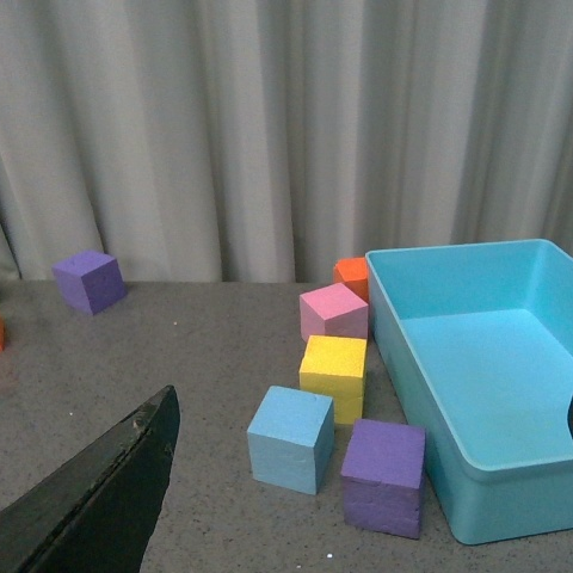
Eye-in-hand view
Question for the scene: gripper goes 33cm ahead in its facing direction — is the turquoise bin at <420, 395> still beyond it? No
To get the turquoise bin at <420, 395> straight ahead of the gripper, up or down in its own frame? Down
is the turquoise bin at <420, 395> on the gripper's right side Yes
